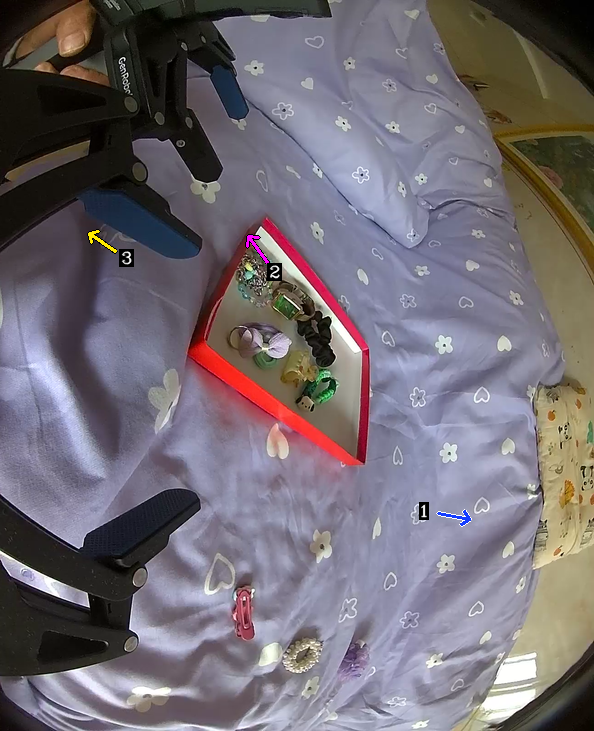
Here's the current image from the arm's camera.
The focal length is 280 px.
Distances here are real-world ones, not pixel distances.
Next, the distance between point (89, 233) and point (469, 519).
73.0 centimetres or so.
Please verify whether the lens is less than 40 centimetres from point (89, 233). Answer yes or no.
Yes.
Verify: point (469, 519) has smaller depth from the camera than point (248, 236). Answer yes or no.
No.
